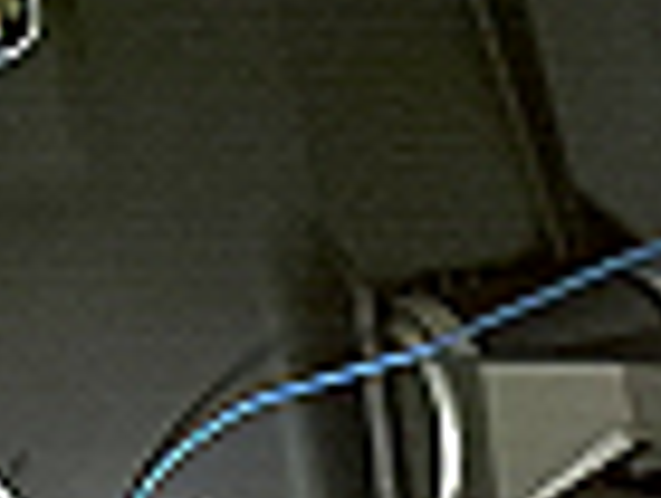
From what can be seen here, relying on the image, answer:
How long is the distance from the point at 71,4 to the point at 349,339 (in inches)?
9.50

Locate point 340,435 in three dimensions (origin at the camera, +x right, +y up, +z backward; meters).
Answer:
(0.005, -0.097, -0.467)

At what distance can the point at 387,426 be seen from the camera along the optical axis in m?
0.456

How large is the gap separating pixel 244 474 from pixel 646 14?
449 millimetres

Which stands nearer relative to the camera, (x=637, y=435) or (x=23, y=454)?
(x=637, y=435)

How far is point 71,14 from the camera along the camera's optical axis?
473 mm

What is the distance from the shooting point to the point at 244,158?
493 millimetres

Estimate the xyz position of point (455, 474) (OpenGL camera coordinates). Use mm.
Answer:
(60, -107, -428)

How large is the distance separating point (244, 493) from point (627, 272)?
0.243m

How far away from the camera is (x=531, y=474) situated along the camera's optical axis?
1.315 ft

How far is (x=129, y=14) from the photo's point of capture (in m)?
0.485

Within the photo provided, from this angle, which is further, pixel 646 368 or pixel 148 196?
pixel 148 196

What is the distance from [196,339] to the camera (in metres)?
0.465

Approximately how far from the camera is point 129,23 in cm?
48.5

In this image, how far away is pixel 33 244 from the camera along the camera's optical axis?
45.2cm

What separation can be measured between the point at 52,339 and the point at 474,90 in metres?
0.337

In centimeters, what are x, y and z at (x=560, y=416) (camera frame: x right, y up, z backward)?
(10.0, -7.2, -38.5)

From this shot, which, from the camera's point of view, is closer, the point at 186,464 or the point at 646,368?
the point at 646,368

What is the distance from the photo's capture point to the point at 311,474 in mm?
464

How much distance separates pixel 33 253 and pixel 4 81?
0.094m

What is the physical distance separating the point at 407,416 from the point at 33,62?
0.895 ft
